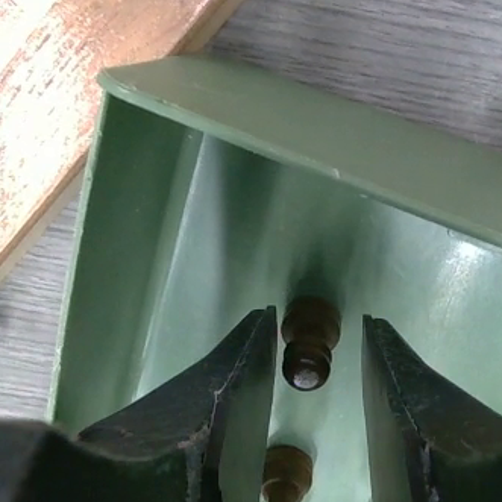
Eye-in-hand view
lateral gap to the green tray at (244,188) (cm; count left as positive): +1.8
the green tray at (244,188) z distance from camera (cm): 15.0
